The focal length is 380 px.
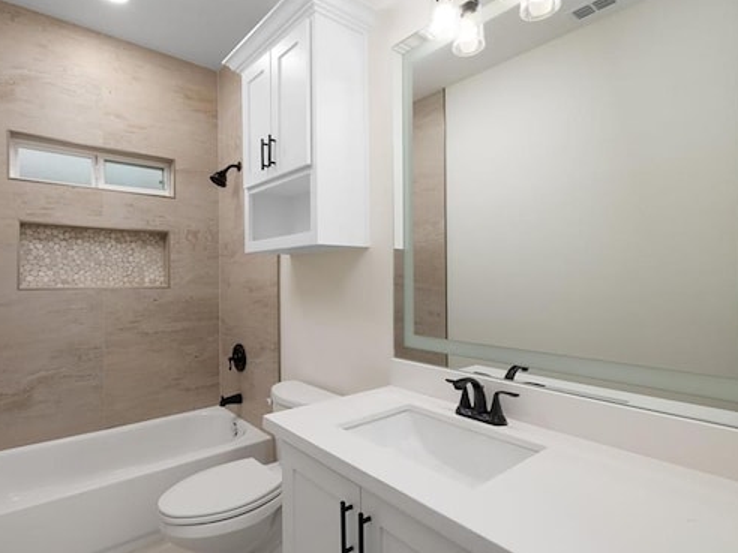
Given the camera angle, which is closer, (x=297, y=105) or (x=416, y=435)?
(x=416, y=435)

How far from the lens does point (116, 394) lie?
228 cm

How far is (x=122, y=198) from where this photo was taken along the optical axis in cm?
233

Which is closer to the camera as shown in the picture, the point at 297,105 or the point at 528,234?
the point at 528,234

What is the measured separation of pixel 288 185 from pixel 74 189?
1.47 metres

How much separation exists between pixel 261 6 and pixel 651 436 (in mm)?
2548

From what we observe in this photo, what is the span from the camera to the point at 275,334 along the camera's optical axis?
87.3 inches

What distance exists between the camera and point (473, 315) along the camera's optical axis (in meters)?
1.36

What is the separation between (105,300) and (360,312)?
174cm

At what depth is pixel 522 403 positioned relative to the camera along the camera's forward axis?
116cm

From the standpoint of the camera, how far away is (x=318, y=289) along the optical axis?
1.90 metres

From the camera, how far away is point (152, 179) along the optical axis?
2548mm

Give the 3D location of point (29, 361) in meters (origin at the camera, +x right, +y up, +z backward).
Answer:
(-1.96, -0.49, -2.01)

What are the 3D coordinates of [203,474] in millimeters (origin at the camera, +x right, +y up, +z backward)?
(-735, -870, -1586)

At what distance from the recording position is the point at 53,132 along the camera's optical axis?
209cm

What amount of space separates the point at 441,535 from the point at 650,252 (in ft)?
2.68

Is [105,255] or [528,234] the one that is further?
[105,255]

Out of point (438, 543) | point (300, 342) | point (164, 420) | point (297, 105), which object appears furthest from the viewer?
point (164, 420)

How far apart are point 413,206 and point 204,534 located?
1.46 m

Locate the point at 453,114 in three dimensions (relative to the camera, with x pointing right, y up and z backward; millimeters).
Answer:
(297, 584, -1411)

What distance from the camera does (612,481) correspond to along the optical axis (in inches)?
32.2

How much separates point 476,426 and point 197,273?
225 centimetres

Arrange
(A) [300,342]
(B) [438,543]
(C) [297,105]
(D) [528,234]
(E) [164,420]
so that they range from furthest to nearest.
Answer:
1. (E) [164,420]
2. (A) [300,342]
3. (C) [297,105]
4. (D) [528,234]
5. (B) [438,543]
